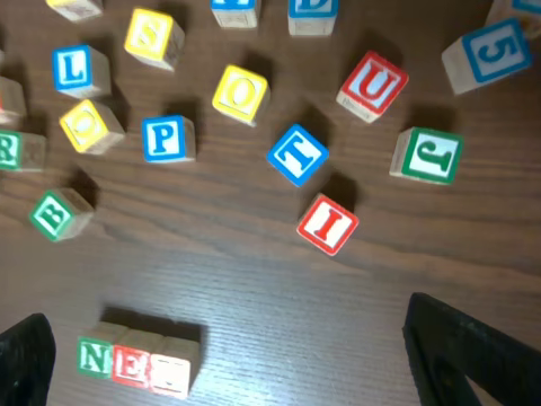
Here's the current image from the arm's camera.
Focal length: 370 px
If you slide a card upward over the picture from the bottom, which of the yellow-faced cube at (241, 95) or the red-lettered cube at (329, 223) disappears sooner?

the red-lettered cube

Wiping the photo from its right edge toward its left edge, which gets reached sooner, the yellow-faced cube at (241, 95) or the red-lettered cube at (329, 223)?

the red-lettered cube

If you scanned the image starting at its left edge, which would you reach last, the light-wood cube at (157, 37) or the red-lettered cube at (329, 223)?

the red-lettered cube

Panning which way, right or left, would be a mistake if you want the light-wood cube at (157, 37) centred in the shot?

right

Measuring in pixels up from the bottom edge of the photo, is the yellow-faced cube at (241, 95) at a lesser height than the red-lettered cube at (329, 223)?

no

